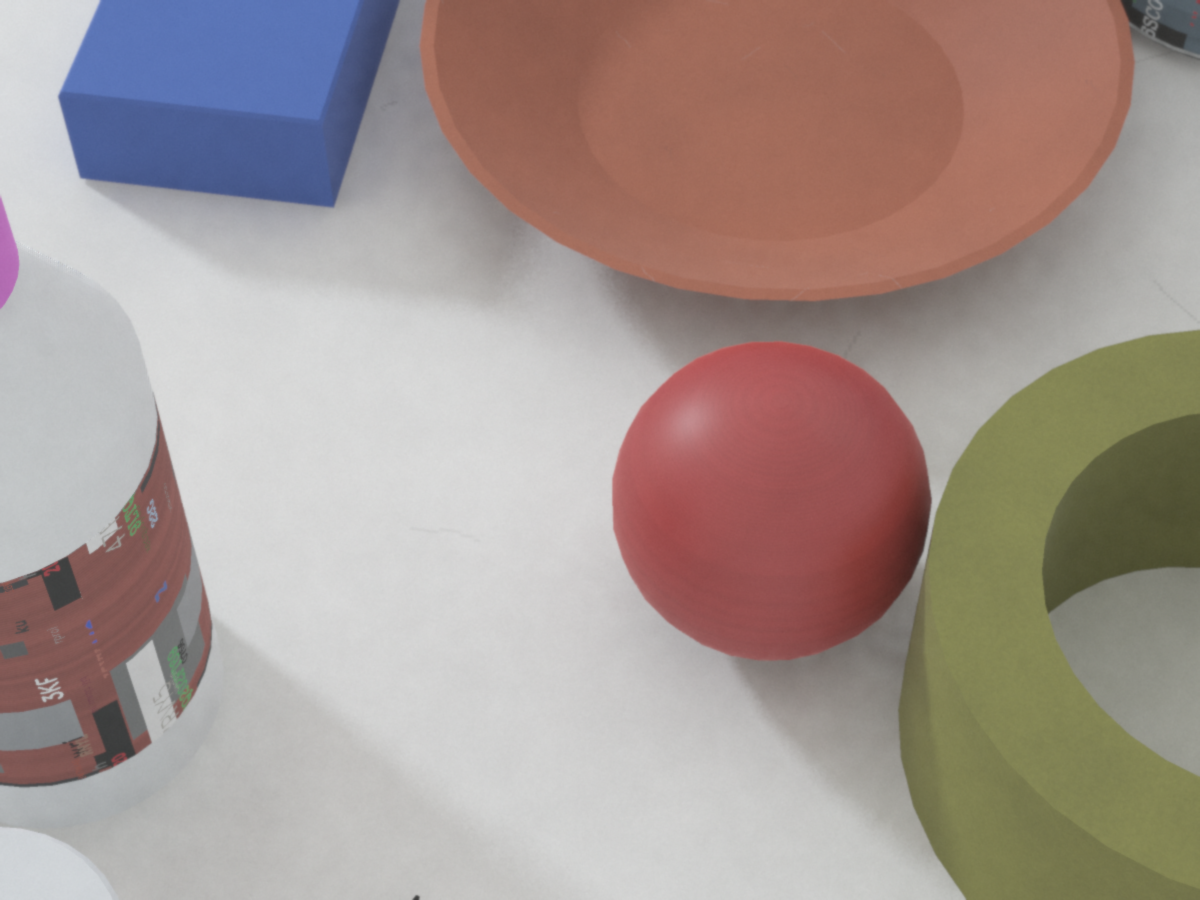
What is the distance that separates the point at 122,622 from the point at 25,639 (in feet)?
0.056

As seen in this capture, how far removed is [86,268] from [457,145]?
0.274 ft

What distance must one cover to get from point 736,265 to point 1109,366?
3.53 inches

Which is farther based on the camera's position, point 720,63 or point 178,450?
point 720,63

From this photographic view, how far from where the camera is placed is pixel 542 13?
0.497m

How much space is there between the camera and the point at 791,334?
453mm

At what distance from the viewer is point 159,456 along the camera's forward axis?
34.5 cm

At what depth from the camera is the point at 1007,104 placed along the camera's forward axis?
48.2 centimetres

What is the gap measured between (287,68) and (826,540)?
0.562ft

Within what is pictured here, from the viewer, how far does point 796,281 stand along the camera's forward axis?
1.430ft

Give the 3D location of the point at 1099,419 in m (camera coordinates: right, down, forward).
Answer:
(0.086, -0.005, 0.379)

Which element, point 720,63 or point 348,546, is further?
point 720,63

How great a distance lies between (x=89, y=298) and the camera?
1.090ft

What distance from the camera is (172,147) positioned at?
467mm

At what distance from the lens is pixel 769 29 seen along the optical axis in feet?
1.651

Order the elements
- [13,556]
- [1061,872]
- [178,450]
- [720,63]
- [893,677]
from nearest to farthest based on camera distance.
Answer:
1. [13,556]
2. [1061,872]
3. [893,677]
4. [178,450]
5. [720,63]

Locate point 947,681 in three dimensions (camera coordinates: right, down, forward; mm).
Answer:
(55, 37, 351)
